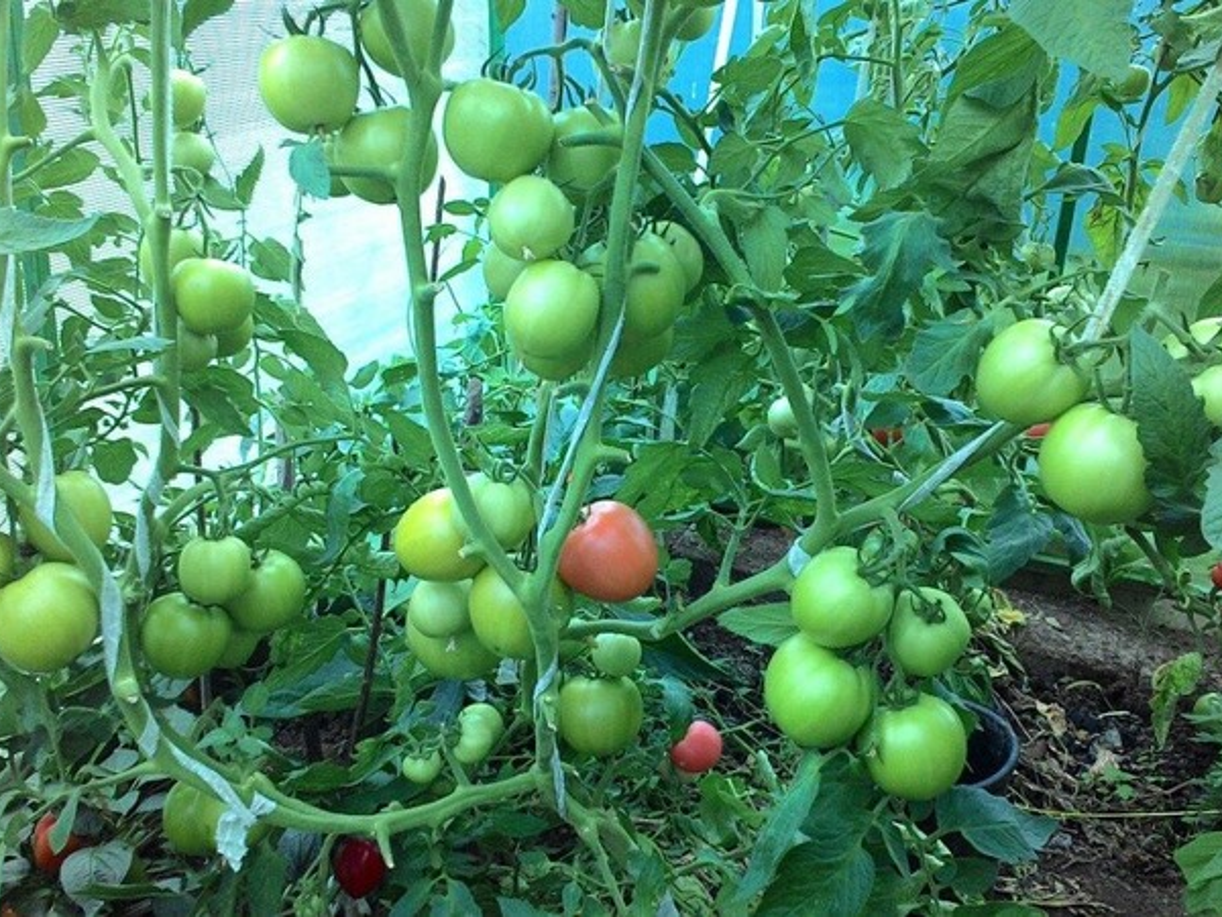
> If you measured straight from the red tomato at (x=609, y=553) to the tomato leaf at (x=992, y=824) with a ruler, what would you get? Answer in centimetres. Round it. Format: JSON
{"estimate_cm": 32}
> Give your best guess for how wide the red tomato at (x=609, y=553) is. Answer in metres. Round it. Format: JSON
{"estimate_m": 0.06}
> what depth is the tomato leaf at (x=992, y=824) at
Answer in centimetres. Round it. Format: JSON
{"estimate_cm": 99}
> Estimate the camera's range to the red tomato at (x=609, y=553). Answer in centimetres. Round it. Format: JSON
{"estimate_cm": 91}
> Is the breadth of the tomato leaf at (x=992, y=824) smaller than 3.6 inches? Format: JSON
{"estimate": true}
